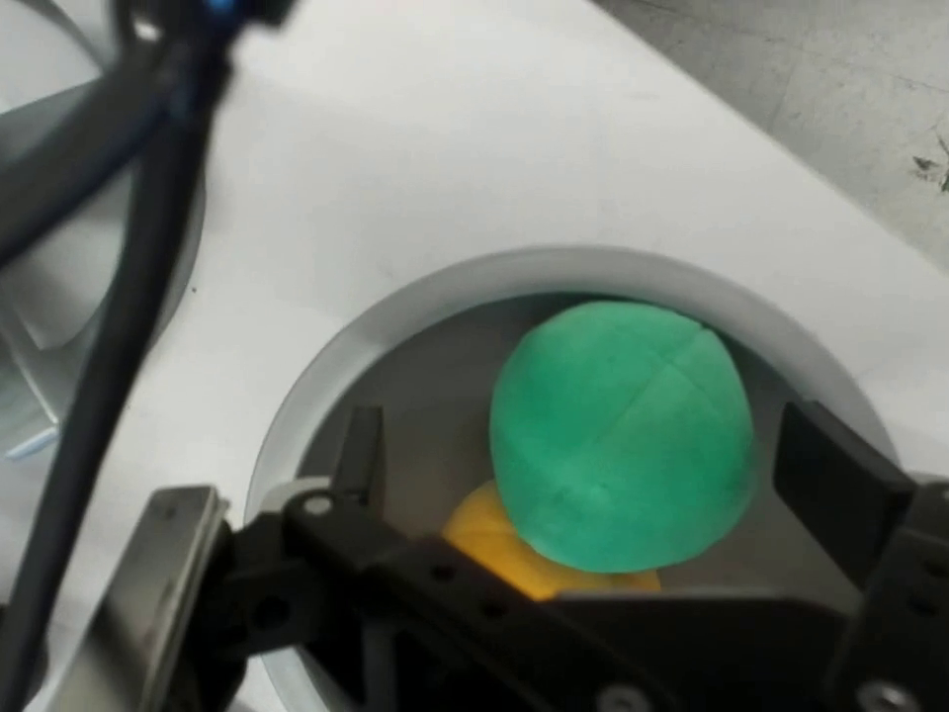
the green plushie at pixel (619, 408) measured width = 5.4 centimetres.
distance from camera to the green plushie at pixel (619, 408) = 14.4 centimetres.
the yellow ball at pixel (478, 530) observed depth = 17.3 centimetres.
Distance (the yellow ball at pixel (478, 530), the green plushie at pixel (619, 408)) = 5.1 centimetres.
